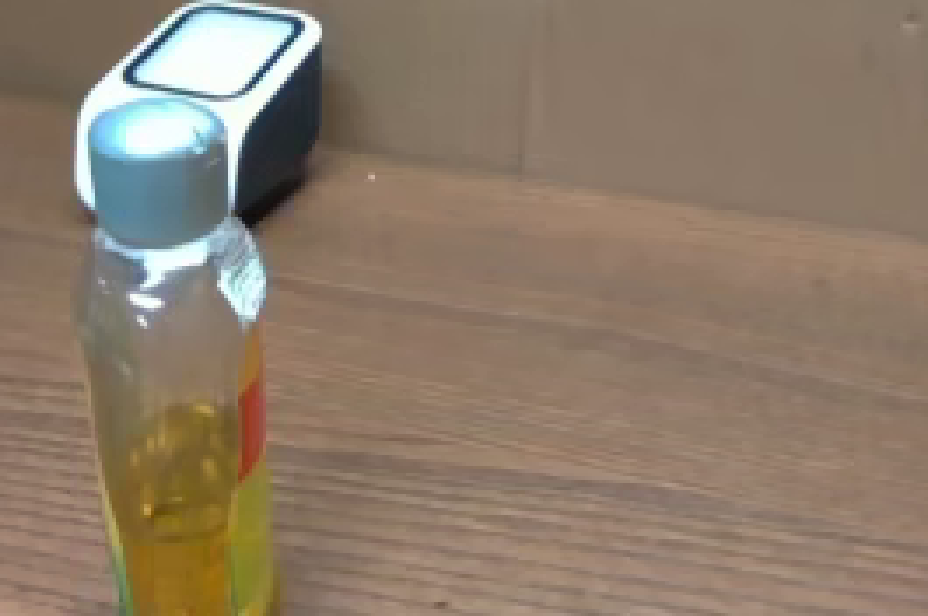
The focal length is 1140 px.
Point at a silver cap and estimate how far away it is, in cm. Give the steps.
Location: (155, 138)
Opposite edges: (153, 99), (164, 242)
Size in pixels = √((164 - 153)² + (242 - 99)²) = 143 px
Actual size ≈ 3.3 cm
Distance = focal length × actual size / size in pixels = 1140 × 3.3 / 143 = 26.3 cm
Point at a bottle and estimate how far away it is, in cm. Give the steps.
Location: (173, 292)
Opposite edges: (93, 409), (261, 402)
Size in pixels = √((261 - 93)² + (409 - 402)²) = 168 px
Actual size ≈ 4.0 cm
Distance = focal length × actual size / size in pixels = 1140 × 4.0 / 168 = 27.1 cm
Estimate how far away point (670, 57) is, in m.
0.612
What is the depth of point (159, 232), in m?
0.260
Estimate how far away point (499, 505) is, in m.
0.395
